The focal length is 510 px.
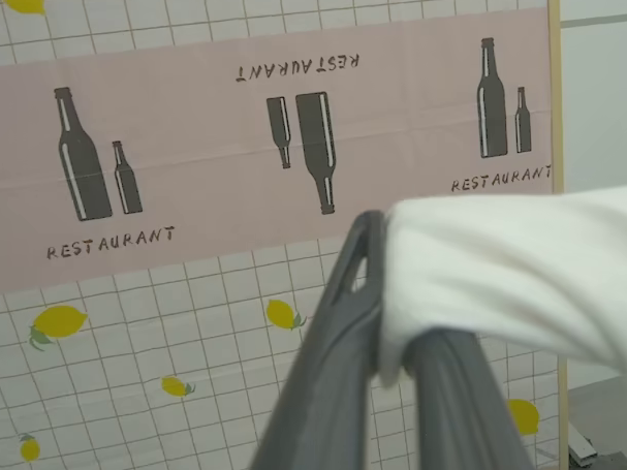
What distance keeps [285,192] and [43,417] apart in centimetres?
50.3

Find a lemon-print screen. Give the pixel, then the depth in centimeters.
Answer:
(19, 44), 64.5 centimeters

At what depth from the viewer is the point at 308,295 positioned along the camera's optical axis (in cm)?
80.4

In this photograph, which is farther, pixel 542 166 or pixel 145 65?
pixel 542 166

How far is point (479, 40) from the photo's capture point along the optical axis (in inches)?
27.80

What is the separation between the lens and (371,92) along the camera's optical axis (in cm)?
71.4

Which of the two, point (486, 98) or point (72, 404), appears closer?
point (486, 98)

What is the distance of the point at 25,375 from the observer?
792 millimetres

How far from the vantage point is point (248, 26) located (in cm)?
66.8

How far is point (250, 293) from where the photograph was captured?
792mm

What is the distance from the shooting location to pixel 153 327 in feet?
2.598

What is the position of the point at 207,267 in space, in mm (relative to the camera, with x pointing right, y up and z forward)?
(-156, -45, 770)

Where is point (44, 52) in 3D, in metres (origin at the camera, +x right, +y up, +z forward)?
(-0.340, 0.233, 0.651)

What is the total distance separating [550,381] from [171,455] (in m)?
0.669

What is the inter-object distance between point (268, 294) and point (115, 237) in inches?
9.21

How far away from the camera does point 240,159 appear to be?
724mm

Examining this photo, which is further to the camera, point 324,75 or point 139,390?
point 139,390

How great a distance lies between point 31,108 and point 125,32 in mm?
157
